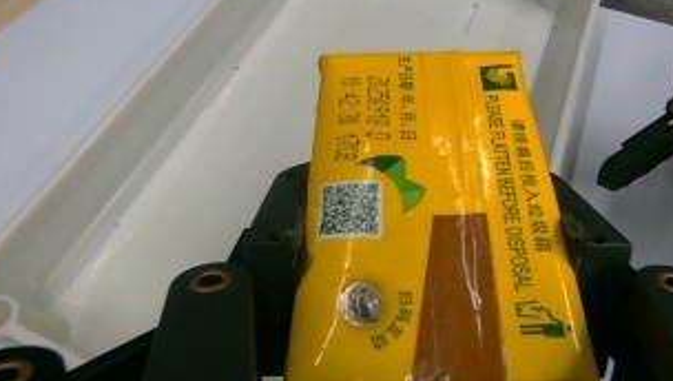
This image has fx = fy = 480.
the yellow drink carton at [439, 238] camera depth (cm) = 7.8
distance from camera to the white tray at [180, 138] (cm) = 27.4
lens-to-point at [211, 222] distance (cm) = 24.6
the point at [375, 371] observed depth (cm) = 6.9
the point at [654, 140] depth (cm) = 20.0
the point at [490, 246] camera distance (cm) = 7.7
